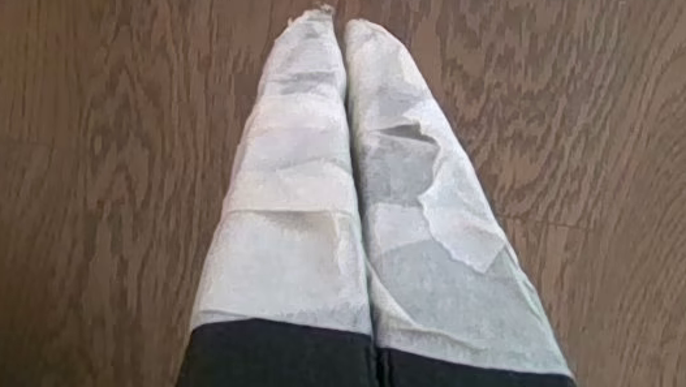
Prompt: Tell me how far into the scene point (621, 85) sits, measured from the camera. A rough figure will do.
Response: Estimated at 25 in.

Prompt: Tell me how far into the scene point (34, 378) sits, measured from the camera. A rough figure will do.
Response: Estimated at 24 in.

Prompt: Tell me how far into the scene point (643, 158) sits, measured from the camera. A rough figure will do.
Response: Estimated at 25 in.

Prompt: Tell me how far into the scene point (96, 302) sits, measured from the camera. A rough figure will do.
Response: Estimated at 24 in.

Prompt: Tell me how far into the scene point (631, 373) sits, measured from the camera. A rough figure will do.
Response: Estimated at 26 in.

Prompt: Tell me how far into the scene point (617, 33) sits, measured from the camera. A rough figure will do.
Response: Estimated at 25 in.

